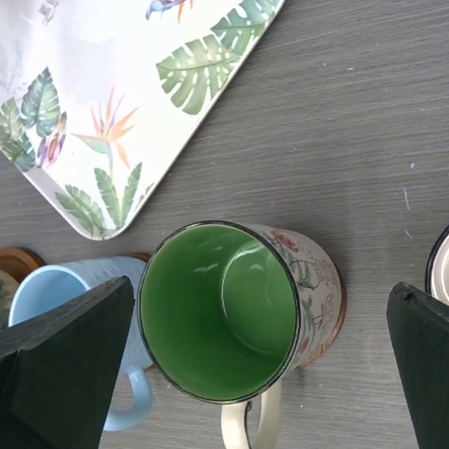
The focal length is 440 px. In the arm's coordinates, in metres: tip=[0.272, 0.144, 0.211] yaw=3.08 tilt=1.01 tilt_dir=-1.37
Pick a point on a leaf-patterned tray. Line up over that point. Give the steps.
Leaf-patterned tray: at (84, 73)
Going straight down, the gripper lands at: (359, 283)
Gap right in the image: about -0.261 m
Gap up in the image: about 0.203 m
Image right, in the arm's axes = (cos(yaw), sin(yaw)) = (cos(3.08), sin(3.08)) = (-0.998, 0.062)
Image up, in the arm's axes = (-sin(yaw), cos(yaw)) = (-0.062, -0.998)
Move = gap right * image right + gap up * image up = -0.261 * (-0.998, 0.062) + 0.203 * (-0.062, -0.998) = (0.248, -0.219) m
New position = tip + move = (0.272, 0.144) + (0.248, -0.219) = (0.520, -0.075) m
Length of the move = sqrt(0.248^2 + (-0.219)^2) = 0.331 m
Lined up to begin with (within 0.02 m)? 0.331 >= 0.02, so no
